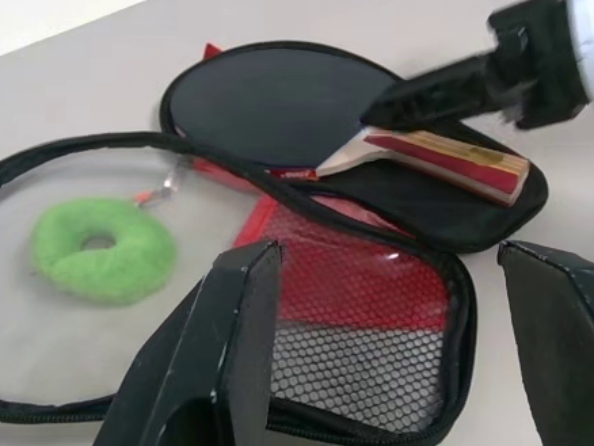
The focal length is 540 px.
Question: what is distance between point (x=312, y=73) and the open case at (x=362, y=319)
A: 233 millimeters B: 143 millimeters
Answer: A

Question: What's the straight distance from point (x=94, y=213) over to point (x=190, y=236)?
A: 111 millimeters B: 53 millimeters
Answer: B

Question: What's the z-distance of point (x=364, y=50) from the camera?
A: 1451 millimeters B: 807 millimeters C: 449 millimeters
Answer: C

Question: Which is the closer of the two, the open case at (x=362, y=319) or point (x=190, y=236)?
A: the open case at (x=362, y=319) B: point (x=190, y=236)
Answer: A

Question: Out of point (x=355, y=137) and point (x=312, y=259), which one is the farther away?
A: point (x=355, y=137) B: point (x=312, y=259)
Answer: A

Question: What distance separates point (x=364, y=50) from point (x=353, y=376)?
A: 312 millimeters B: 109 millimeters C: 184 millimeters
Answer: A

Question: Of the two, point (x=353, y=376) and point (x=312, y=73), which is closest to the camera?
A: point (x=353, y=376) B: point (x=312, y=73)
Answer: A

